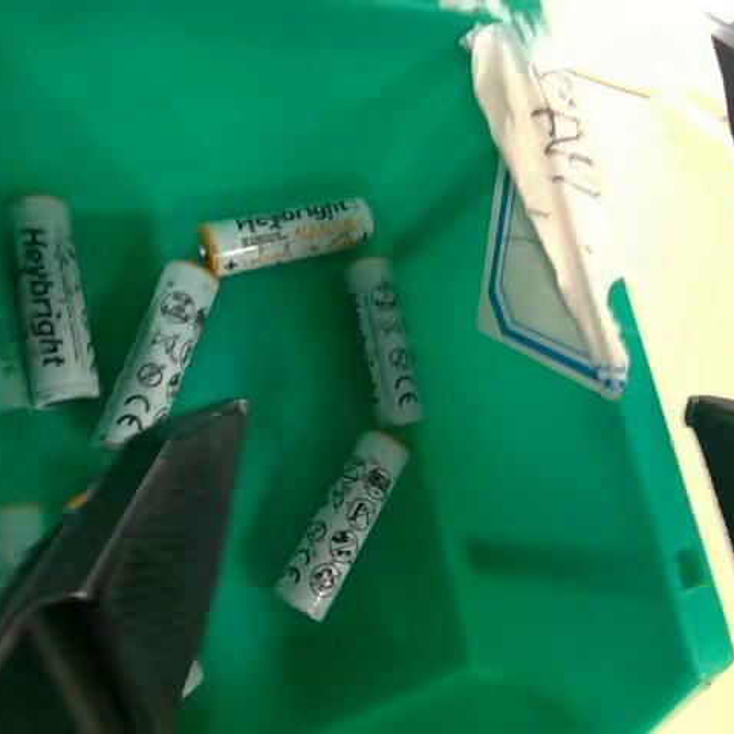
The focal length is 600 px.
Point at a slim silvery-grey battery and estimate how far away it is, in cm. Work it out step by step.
Location: (60, 350)
Endpoints: (33, 196), (67, 400)
Size in the image = √((67 − 33)² + (400 − 196)²) = 207 px
True size ≈ 5.4 cm
Depth = focal length × true size / size in the image = 600 × 5.4 / 207 = 15.7 cm
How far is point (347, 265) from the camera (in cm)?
21.4
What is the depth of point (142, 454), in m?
0.072
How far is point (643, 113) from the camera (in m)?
0.356
